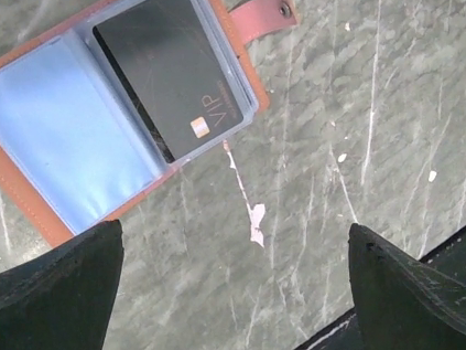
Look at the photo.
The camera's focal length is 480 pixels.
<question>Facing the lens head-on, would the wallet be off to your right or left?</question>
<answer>right</answer>
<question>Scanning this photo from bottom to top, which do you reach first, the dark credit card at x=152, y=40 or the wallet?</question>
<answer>the wallet</answer>
